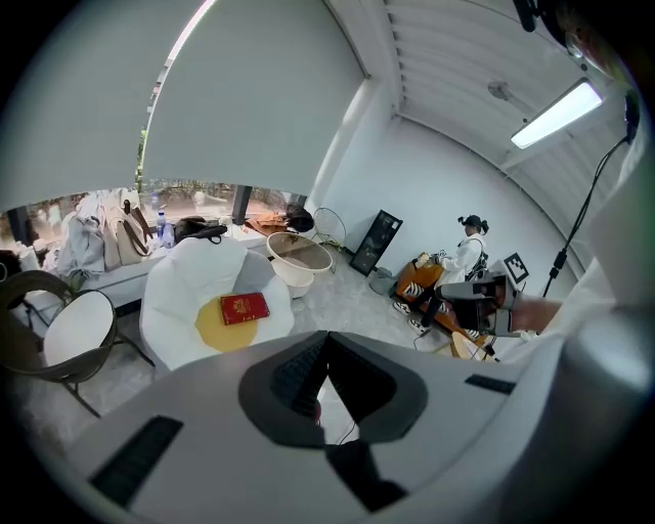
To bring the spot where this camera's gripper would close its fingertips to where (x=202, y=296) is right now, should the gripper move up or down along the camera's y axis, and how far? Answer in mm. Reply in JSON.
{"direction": "down", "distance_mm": 147}

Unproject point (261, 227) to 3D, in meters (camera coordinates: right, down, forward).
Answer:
(-0.607, -0.319, 1.387)

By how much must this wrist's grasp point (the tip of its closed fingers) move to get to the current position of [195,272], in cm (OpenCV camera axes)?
(-70.2, 0.8, 57.7)

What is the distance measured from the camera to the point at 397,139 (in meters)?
2.074

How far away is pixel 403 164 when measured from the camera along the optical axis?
2156 mm

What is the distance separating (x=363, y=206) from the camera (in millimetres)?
2619

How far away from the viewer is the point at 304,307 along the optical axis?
1371 millimetres

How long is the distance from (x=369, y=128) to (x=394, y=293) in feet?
7.888

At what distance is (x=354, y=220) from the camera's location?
2757mm

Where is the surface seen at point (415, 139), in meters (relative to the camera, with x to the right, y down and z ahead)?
(1.476, -2.018, 1.958)

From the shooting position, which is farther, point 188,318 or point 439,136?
point 439,136

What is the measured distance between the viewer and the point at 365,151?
2.014 m

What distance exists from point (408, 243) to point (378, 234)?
651 millimetres

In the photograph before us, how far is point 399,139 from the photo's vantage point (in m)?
2.061

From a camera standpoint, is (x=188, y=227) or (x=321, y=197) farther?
(x=321, y=197)

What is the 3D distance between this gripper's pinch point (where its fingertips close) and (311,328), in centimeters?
122.5

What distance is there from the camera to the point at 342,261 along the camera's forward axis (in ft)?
8.309

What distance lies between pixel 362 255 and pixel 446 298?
2.239 meters

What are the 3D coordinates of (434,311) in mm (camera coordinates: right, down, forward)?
(1481, 687, 1803)

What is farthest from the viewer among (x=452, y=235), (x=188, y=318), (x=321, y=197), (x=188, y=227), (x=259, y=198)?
(x=452, y=235)

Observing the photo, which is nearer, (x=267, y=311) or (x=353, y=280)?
(x=267, y=311)

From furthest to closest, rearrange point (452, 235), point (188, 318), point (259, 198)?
point (452, 235)
point (259, 198)
point (188, 318)

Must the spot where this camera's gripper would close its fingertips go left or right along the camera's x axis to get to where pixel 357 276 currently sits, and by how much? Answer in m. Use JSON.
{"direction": "right", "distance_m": 0.486}

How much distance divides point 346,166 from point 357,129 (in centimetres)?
47.7

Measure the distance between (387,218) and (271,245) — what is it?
168.2 cm

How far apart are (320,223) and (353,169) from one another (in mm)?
964

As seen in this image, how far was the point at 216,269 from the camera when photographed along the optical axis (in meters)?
0.797
